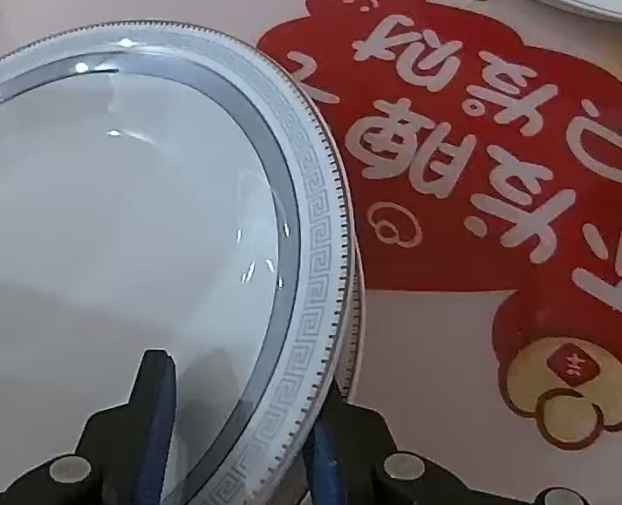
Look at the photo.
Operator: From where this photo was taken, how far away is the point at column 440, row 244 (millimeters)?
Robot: Approximately 182 millimeters
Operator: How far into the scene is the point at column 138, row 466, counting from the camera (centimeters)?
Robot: Approximately 7.8 centimeters
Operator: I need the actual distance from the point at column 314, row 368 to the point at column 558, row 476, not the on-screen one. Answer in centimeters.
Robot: Approximately 10.0 centimeters
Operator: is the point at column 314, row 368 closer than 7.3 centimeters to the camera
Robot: No
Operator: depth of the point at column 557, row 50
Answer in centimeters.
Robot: Approximately 23.1 centimeters
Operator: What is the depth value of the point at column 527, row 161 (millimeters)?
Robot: Approximately 199 millimeters
